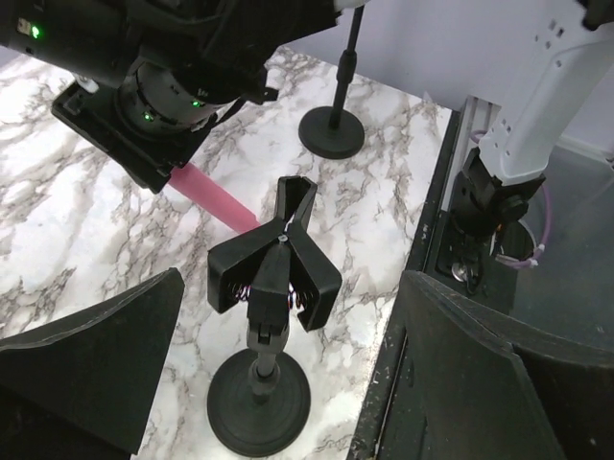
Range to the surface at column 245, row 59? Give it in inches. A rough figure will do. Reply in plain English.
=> From the lens, the surface at column 245, row 59 is about 8 inches away.
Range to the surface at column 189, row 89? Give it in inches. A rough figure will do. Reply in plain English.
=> From the lens, the surface at column 189, row 89 is about 9 inches away.
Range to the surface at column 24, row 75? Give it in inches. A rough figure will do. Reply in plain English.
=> From the lens, the surface at column 24, row 75 is about 24 inches away.
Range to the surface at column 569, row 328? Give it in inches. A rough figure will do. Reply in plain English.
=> From the lens, the surface at column 569, row 328 is about 20 inches away.
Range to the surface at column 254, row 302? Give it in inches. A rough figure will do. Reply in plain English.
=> From the lens, the surface at column 254, row 302 is about 5 inches away.
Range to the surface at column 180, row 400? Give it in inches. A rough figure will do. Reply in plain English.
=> From the lens, the surface at column 180, row 400 is about 16 inches away.
